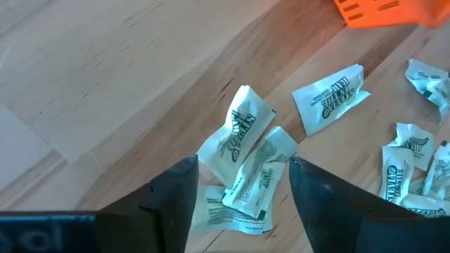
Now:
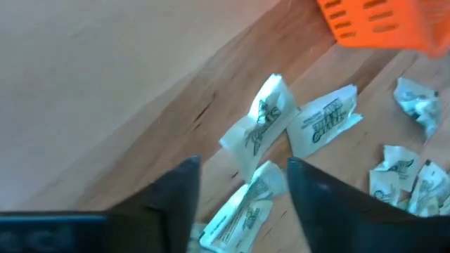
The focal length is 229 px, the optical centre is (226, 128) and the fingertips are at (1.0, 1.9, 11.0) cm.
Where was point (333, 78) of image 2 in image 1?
[344, 58]
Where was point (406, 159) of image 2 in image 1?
[419, 137]
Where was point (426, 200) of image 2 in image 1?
[443, 180]
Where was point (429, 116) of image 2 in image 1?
[442, 95]
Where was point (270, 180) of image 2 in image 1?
[278, 143]
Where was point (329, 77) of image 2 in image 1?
[340, 57]
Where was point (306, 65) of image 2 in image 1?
[317, 46]
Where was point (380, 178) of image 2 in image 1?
[393, 153]
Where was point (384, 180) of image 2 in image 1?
[398, 156]
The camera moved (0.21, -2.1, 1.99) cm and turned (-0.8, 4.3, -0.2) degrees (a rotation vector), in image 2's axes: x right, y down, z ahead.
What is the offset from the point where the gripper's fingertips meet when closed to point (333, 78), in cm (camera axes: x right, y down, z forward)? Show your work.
Same point in image 1: (344, 58)
Lens distortion: small
With the camera's turn undone = (344, 58) rotated by (0.8, -4.3, 0.2) degrees = (324, 57)
Parallax in y = 57 - 78 = -21 px
Pixels from centre = 57 - 128 = -71 px
Depth = (focal length * move down - pixels from centre * move ahead) / parallax = (229 * (-2.1) - (-71) * 1.99) / (-21) = (-480.9 - (-141.29)) / (-21) = -339.61 / (-21) = 16.2 cm
Right of the camera = (x - centre x) * depth / focal length = (333 - 226) * 16.2 / 229 = 7.6 cm
Down from the camera = (y - centre y) * depth / focal length = (78 - 128) * 16.2 / 229 = -3.5 cm
Offset = (right, down, depth) - fingertips = (7.6, -3.5, 16.2) - (1.0, 1.9, 11.0) = (6.6, -5.4, 5.2) cm
Between the fingers? no
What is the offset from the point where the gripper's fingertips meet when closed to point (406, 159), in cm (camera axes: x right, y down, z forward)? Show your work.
Same point in image 1: (419, 137)
Lens distortion: small
With the camera's turn undone = (419, 137) rotated by (0.8, -4.3, 0.2) degrees = (391, 134)
Parallax in y = 134 - 159 = -25 px
Pixels from centre = 134 - 128 = 6 px
Depth = (focal length * move down - pixels from centre * move ahead) / parallax = (229 * (-2.1) - 6 * 1.99) / (-25) = (-480.9 - 11.94) / (-25) = -492.84 / (-25) = 19.7 cm
Right of the camera ~ 15.7 cm
Down from the camera ~ 2.7 cm
Offset = (right, down, depth) - fingertips = (15.7, 2.7, 19.7) - (1.0, 1.9, 11.0) = (14.7, 0.8, 8.7) cm
Between the fingers? no
